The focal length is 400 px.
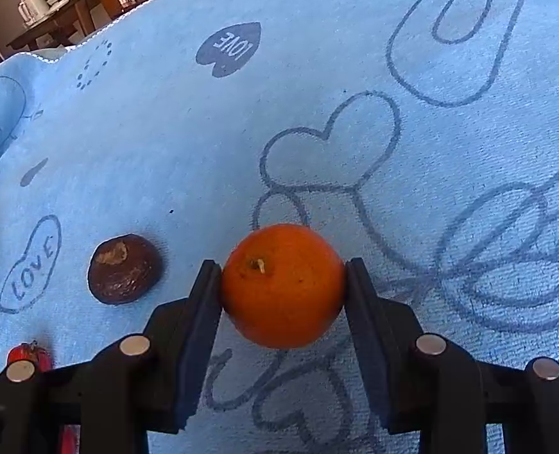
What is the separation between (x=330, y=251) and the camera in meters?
0.12

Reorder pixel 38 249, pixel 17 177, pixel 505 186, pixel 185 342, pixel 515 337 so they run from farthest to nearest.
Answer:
pixel 17 177 → pixel 38 249 → pixel 505 186 → pixel 515 337 → pixel 185 342

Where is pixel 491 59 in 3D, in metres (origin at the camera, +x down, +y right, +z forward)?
(-0.088, 0.117, 0.180)

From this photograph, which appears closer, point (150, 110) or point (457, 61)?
point (457, 61)

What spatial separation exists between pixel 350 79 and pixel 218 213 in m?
0.11

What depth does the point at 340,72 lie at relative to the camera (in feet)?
0.73

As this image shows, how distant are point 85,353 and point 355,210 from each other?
153mm

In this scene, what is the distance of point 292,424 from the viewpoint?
0.13 metres

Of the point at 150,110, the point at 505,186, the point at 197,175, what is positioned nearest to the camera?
the point at 505,186

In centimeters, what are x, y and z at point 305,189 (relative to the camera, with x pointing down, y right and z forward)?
(-1.8, 1.2, 18.5)

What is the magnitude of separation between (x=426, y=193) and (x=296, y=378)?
9.1 cm

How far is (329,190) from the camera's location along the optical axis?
180 mm

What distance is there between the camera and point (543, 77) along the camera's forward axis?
16.1 centimetres

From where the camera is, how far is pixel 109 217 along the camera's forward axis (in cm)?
23.4

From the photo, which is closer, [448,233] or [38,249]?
[448,233]

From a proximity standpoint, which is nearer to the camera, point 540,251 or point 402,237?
point 540,251

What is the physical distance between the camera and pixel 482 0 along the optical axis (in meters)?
0.20

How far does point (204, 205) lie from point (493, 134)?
0.492 feet

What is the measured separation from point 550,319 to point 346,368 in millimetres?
75

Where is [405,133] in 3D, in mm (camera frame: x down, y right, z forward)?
(-44, 61, 180)

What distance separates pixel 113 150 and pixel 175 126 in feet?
0.19

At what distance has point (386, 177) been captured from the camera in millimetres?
171

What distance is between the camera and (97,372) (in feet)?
0.23
